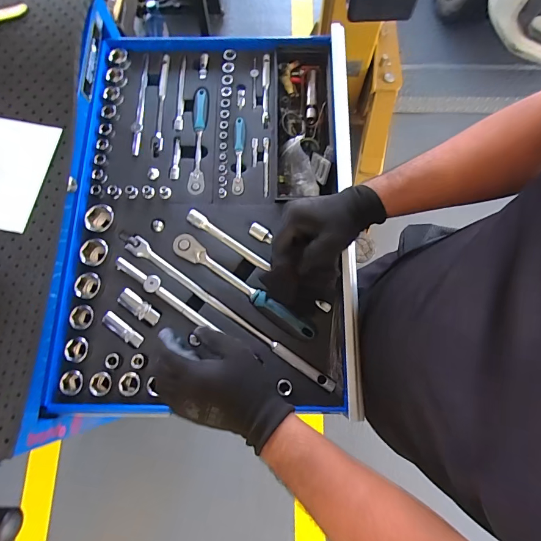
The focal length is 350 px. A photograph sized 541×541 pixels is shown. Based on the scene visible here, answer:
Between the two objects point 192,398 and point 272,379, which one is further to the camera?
point 272,379

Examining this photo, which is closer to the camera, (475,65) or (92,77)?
(92,77)

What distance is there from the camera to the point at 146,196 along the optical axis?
0.540 metres

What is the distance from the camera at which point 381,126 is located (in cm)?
146.4

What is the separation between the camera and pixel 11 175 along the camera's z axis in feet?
1.534

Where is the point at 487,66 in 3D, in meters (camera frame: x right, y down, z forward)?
(1.072, -1.009, 1.717)

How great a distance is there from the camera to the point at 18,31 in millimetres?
500

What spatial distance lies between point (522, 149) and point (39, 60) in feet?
2.031

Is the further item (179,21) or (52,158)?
(179,21)

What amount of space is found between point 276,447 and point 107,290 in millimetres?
323

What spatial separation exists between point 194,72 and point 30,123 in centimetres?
27.1

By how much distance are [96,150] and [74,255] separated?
0.174 meters

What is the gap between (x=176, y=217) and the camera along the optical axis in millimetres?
531

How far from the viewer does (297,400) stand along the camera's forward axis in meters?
0.451

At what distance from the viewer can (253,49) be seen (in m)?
0.599

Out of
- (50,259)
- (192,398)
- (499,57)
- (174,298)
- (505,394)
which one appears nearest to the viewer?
(505,394)

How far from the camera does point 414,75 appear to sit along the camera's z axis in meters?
1.663

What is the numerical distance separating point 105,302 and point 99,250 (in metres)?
0.086

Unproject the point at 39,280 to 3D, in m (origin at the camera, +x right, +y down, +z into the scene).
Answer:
(-0.285, 0.012, 0.429)

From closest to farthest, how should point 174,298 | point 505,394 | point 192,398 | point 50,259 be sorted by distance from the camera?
point 505,394 → point 192,398 → point 50,259 → point 174,298

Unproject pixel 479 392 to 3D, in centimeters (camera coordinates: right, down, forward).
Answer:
(13.6, 8.0, 22.7)

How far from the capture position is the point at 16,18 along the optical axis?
507mm

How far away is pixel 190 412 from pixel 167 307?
16.6 cm
